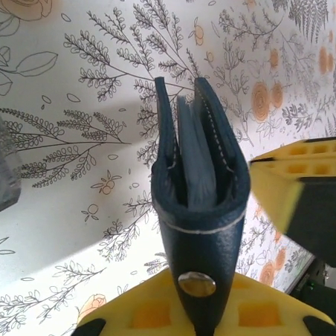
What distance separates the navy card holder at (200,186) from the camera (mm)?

60 mm or so.

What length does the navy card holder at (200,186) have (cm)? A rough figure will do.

Probably 7 cm.

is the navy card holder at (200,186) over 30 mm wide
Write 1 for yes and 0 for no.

0

